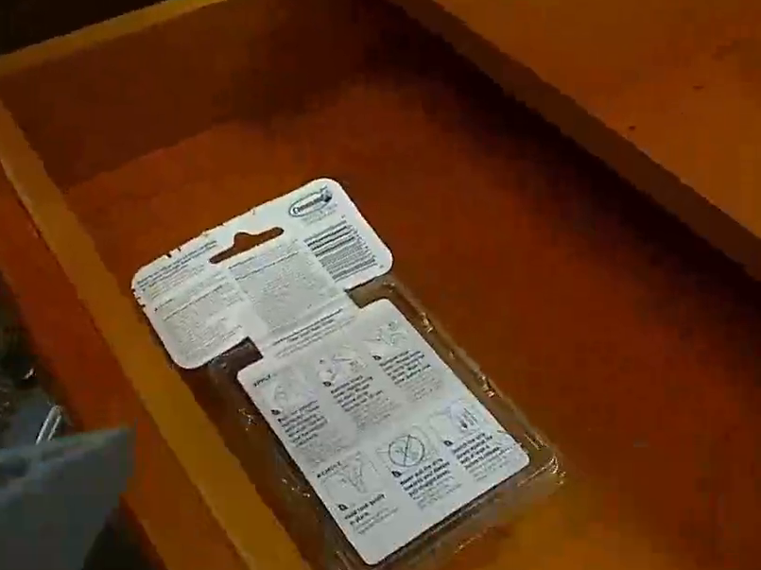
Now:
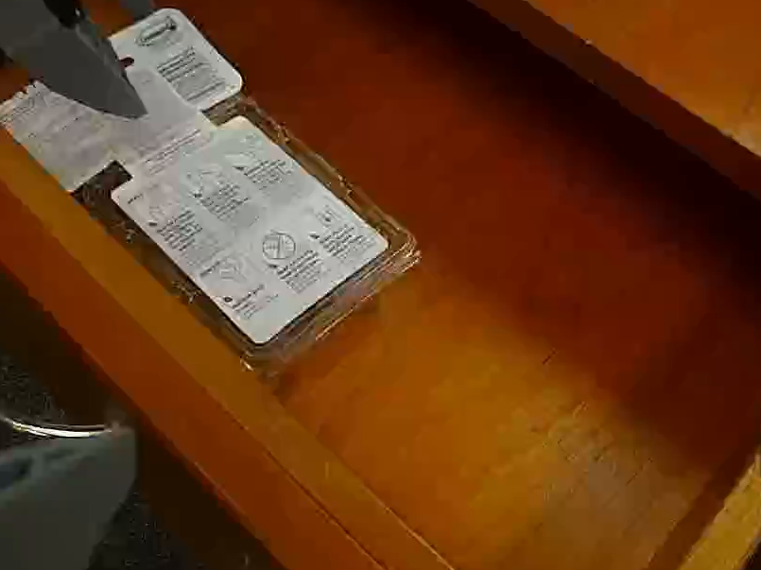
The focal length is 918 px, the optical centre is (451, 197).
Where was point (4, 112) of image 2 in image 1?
[141, 276]
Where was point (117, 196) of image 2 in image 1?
[243, 377]
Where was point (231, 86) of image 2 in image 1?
[379, 266]
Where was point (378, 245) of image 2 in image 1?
[518, 460]
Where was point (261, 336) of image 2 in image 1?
[373, 555]
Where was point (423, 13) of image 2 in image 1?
[597, 196]
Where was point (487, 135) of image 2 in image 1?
[657, 337]
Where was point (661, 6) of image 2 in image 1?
out of view
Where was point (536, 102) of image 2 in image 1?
[716, 302]
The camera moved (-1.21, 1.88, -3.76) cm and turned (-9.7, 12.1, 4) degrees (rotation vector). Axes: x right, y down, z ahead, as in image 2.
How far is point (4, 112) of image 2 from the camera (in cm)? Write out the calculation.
Same point in image 1: (141, 276)
Lens distortion: too large to triangulate
Estimated depth ≈ 37.8 cm
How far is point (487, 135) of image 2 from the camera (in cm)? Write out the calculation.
Same point in image 1: (657, 337)
Lens distortion: small
Corrected for the turn = (657, 337) rotated by (9.7, -12.1, -4) degrees = (462, 171)
Shift in y = 171 - 135 = 36 px
Pixels from centre = 171 - 197 = -26 px
Depth = (focal length × move down - pixels from centre × move ahead) / shift = (918 × 1.88 - (-26) × (-3.76)) / 36 = (1725.84 - 97.76) / 36 = 1628.08 / 36 = 45.2 cm
